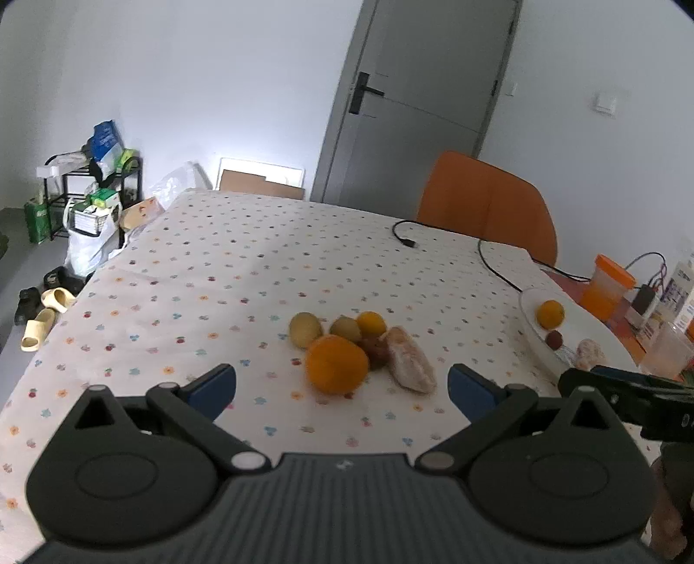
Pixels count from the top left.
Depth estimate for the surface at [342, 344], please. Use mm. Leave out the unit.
209
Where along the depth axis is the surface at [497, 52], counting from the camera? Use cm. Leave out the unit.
131.8
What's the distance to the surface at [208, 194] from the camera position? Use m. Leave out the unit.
0.473
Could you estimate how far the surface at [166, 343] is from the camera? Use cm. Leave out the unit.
20.8
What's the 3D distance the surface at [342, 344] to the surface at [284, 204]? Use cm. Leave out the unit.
35.8
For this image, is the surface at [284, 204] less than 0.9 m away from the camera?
yes
